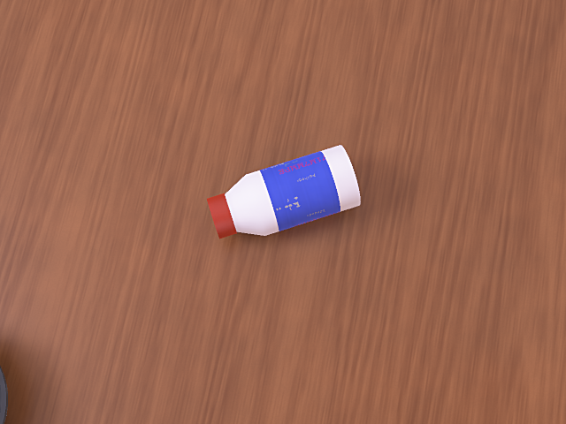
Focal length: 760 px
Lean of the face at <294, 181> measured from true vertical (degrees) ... 86
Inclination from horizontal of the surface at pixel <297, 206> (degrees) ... 40
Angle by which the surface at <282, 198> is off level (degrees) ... 18
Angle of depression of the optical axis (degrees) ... 76
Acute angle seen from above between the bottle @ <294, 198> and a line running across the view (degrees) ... 18
